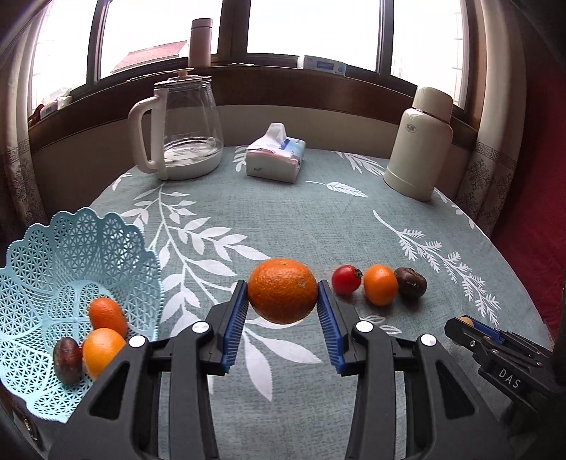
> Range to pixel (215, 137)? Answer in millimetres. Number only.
376
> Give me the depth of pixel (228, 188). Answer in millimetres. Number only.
340
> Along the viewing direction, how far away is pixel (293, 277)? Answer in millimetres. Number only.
109
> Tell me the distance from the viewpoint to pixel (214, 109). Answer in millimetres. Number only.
356
